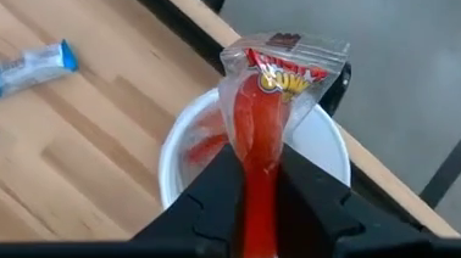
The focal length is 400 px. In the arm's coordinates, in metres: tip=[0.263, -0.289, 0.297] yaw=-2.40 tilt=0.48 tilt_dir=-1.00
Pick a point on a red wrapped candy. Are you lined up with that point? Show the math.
Red wrapped candy: pixel (265, 122)
Spot straight below the gripper: (208, 141)
Gap right in the image ≈ -0.002 m
Gap up in the image ≈ 0.010 m
Image right, in the arm's axes = (cos(yaw), sin(yaw)) = (cos(-2.40), sin(-2.40)) = (-0.737, -0.675)
Image up, in the arm's axes = (-sin(yaw), cos(yaw)) = (0.675, -0.737)
Move = gap right * image right + gap up * image up = -0.002 * (-0.737, -0.675) + 0.010 * (0.675, -0.737) = (0.008, -0.006) m
New position = tip + move = (0.263, -0.289) + (0.008, -0.006) = (0.271, -0.295) m
Distance to move = sqrt(0.008^2 + (-0.006)^2) = 0.010 m
Lined up (within 0.02 m)? 0.010 < 0.02, so yes
